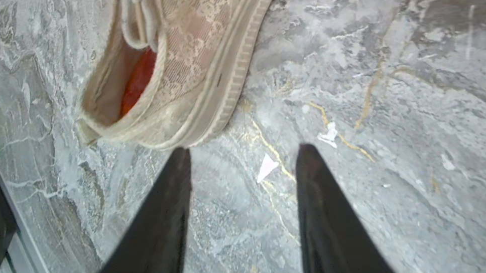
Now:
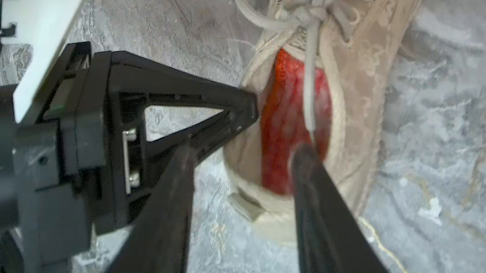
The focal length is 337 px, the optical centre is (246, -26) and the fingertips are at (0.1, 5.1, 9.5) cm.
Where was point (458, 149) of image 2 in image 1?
[354, 75]
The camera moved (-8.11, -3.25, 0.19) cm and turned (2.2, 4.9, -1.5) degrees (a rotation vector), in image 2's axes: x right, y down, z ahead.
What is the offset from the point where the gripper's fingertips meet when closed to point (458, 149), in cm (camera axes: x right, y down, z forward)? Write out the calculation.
Same point in image 1: (354, 75)
Lens distortion: small
Corrected for the turn = (354, 75) rotated by (-2.2, -4.9, 1.5) degrees = (321, 89)
Parallax in x = 321 − 458 = -137 px
Pixels from centre = 321 − 246 = 75 px
Depth = (focal length × move right − pixels from centre × move ahead) ÷ parallax = (337 × (-8.11) − 75 × 0.19) ÷ (-137) = (-2733.07 − 14.25) ÷ (-137) = -2747.32 ÷ (-137) = 20.1 cm
Right of the camera ≈ 12.7 cm
Down from the camera ≈ 9.8 cm
Offset = (right, down, depth) − fingertips = (12.7, 9.8, 20.1) − (0.1, 5.1, 9.5) = (12.6, 4.7, 10.6) cm
If I closed now, would that point be between the fingertips? no
